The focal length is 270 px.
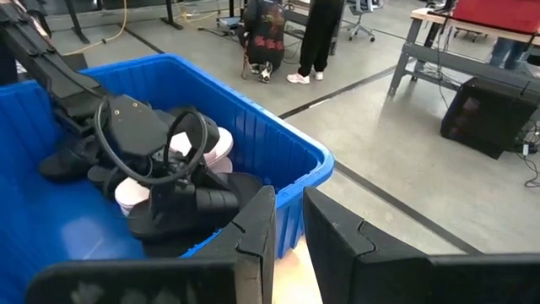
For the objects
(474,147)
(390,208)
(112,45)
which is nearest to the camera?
(390,208)

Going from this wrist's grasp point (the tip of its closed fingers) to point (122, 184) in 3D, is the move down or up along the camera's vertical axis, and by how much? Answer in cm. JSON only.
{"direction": "down", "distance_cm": 4.8}

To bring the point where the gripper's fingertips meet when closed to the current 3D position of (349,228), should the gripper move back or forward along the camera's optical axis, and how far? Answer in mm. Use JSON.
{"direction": "back", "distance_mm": 38}

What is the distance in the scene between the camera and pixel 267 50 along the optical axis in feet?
9.698

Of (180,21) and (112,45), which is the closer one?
(112,45)

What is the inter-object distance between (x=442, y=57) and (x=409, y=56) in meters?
0.297

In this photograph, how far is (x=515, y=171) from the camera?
211.3 centimetres

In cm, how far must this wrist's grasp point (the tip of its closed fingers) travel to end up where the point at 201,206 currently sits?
34.9

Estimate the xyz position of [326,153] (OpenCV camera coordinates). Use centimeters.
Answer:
(9.2, 0.6, 43.2)

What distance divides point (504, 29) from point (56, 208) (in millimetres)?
2866

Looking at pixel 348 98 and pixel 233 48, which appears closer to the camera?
pixel 348 98

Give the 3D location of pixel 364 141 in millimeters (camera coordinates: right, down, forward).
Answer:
(821, -70, 2333)

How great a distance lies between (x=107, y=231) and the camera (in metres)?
0.522

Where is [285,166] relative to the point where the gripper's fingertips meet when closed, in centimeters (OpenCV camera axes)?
(2.2, 1.3, 40.4)

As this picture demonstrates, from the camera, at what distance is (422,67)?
2.917 meters

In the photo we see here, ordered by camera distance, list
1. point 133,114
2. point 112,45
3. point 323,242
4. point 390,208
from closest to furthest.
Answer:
point 323,242
point 133,114
point 390,208
point 112,45

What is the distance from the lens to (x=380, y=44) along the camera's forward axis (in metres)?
4.414

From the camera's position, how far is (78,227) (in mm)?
525

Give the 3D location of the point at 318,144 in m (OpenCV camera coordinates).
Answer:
(0.082, -0.008, 0.451)

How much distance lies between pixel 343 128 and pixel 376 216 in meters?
0.967

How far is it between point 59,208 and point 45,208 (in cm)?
2.6

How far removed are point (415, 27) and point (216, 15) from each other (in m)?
3.683

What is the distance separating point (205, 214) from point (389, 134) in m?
2.322

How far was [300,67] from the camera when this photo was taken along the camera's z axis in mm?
2998

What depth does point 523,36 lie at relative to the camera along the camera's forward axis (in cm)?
200.6

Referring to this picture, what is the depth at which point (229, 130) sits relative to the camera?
61.7 centimetres

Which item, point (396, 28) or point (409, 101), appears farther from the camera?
point (396, 28)
